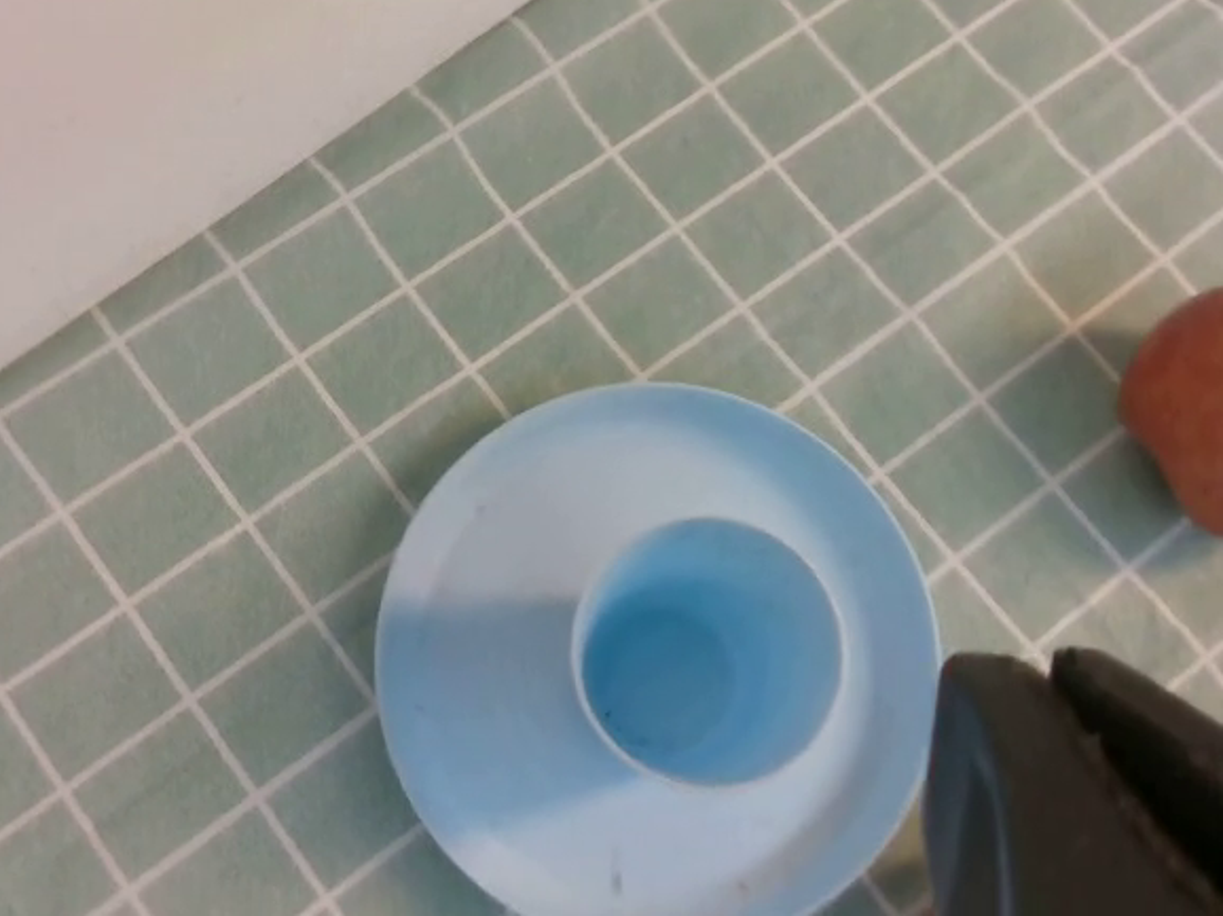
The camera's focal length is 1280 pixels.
Question: 0.059 m: is the cup at x=705, y=654 wider than that?
Answer: yes

Question: How far into the scene is the cup at x=705, y=654, counting from the camera? Answer in a sentence.
Answer: The camera sees the cup at x=705, y=654 at a depth of 0.470 m.

Question: Range to the plate at x=472, y=642? Answer in a sentence.
Answer: Relative to the camera, the plate at x=472, y=642 sits at a depth of 0.475 m.

